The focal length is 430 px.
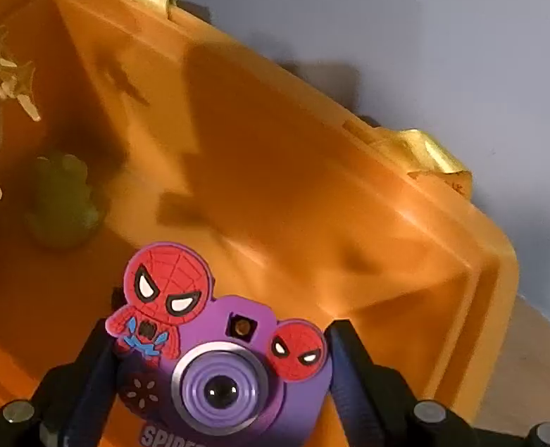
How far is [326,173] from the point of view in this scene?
8.31 inches

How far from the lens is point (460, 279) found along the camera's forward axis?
19.6 cm

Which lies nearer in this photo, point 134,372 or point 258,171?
point 134,372

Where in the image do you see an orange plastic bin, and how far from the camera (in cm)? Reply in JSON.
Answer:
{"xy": [448, 205], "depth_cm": 19.2}

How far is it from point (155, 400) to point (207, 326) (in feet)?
0.08

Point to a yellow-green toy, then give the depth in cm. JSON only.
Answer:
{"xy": [61, 205], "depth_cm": 25.4}

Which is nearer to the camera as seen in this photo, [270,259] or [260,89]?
[260,89]

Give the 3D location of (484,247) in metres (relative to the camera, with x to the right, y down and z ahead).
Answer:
(0.101, 0.011, 0.189)

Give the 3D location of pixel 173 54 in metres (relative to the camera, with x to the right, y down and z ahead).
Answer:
(-0.051, -0.088, 0.207)

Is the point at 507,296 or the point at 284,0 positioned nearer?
the point at 507,296

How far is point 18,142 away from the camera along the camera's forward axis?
0.822 ft

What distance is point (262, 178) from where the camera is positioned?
9.35 inches

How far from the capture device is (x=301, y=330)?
0.10 meters

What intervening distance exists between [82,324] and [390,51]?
0.822 ft

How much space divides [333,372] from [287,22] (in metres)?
0.23

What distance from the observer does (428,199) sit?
0.626 ft

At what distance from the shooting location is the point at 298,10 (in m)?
0.25

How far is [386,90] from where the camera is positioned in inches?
10.00
